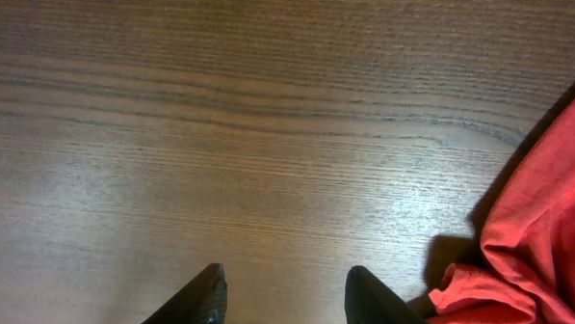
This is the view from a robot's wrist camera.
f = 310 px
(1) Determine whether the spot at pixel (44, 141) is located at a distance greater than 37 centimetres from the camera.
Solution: no
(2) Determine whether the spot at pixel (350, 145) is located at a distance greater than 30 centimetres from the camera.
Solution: no
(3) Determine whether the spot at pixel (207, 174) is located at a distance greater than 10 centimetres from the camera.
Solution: yes
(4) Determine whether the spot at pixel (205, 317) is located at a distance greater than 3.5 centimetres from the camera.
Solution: yes
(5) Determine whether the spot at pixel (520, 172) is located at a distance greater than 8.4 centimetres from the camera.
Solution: yes
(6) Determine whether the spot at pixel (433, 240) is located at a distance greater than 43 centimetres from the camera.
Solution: no
